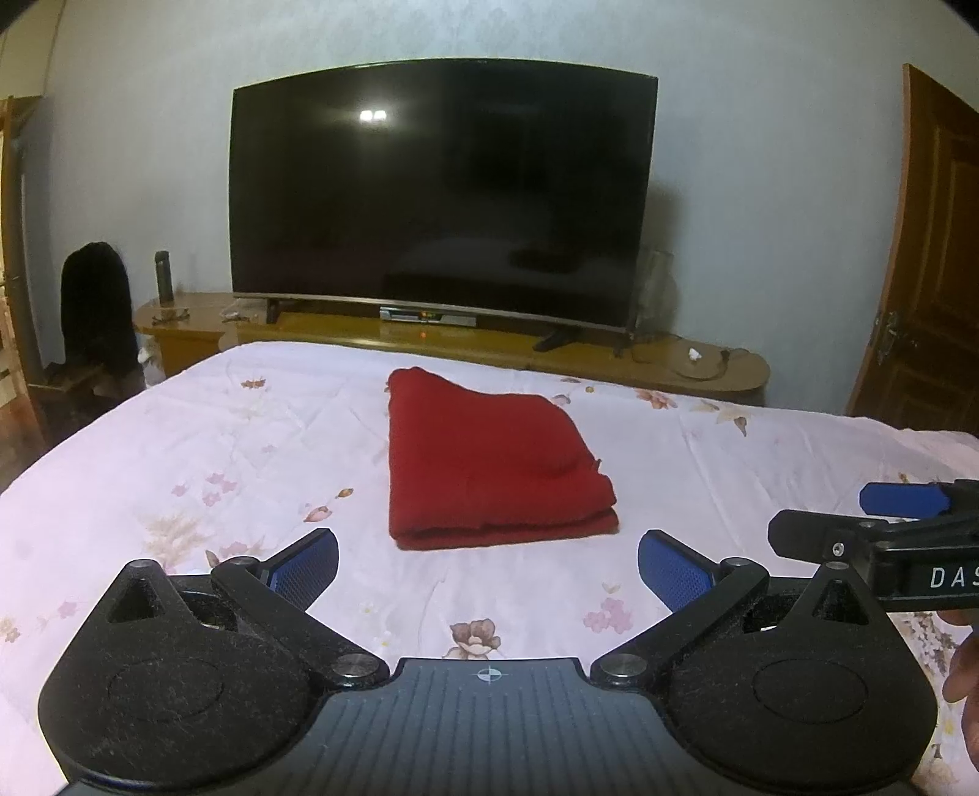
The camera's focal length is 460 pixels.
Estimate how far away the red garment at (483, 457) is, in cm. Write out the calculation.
Physical size ≈ 21.7 cm
Edge pixels: (388, 458), (594, 457)
Size in the image = √((594 − 388)² + (458 − 457)²) = 206 px
Distance from the camera = focal length × physical size ÷ size in the image = 460 × 21.7 ÷ 206 = 48.5 cm
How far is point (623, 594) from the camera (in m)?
0.36
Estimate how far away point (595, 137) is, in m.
0.92
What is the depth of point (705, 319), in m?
1.32
